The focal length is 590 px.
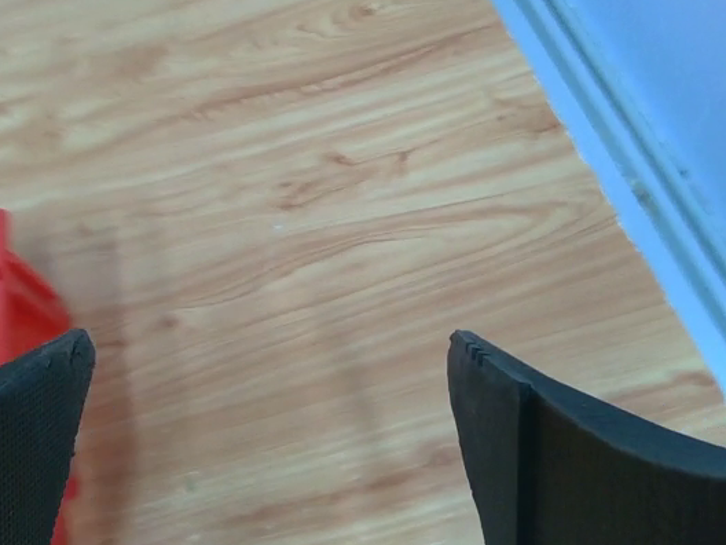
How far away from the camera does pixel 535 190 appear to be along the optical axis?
1.176 feet

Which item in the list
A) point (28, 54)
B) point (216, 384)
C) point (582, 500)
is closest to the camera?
point (582, 500)

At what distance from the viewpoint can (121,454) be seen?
0.956 feet

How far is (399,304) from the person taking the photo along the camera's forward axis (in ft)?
1.077

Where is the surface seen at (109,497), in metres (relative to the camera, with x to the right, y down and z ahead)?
(-0.127, 0.113, 0.283)

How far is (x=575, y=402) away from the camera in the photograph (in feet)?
0.338

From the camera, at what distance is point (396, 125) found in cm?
37.6

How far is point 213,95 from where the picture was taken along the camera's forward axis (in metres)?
0.383

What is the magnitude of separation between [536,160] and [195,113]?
0.216m

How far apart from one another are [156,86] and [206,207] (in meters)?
0.104

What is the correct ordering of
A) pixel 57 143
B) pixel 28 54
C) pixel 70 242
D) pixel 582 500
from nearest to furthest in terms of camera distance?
pixel 582 500
pixel 70 242
pixel 57 143
pixel 28 54

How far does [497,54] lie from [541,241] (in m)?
0.138

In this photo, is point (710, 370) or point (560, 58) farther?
point (560, 58)

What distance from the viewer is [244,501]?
285 millimetres

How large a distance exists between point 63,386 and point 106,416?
0.197 m

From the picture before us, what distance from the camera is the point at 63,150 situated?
1.193ft

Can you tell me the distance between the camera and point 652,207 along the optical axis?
0.390 metres

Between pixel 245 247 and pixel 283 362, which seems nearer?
pixel 283 362

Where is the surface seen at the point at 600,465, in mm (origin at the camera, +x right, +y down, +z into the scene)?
(30, 25, 81)

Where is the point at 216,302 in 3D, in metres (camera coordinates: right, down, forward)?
(-0.083, 0.017, 0.326)

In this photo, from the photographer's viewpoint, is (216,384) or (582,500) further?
(216,384)

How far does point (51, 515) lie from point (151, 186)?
26.8 centimetres

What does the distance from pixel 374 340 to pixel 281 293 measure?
0.058 meters
